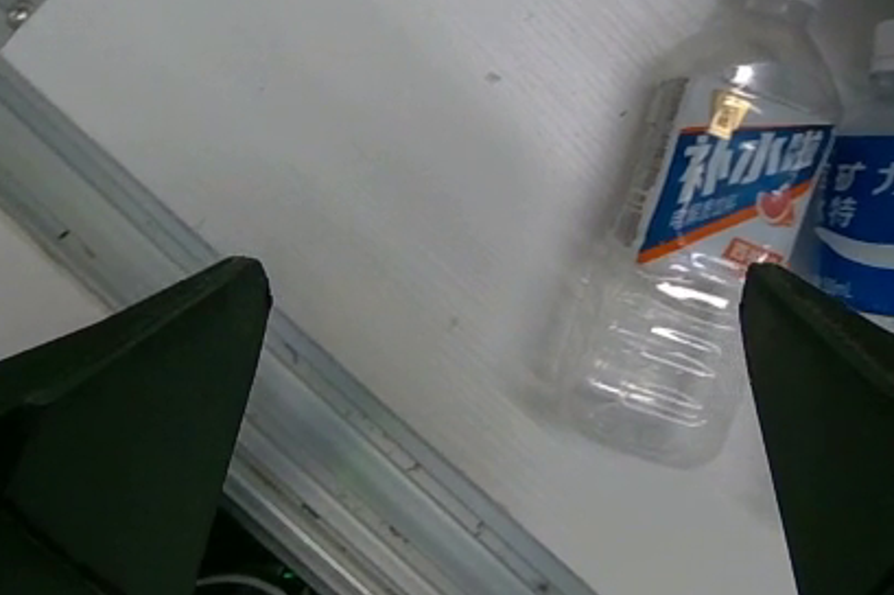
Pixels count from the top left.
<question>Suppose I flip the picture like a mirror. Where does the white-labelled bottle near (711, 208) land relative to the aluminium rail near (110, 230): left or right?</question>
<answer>left</answer>
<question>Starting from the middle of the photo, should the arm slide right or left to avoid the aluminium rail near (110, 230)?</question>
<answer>right</answer>
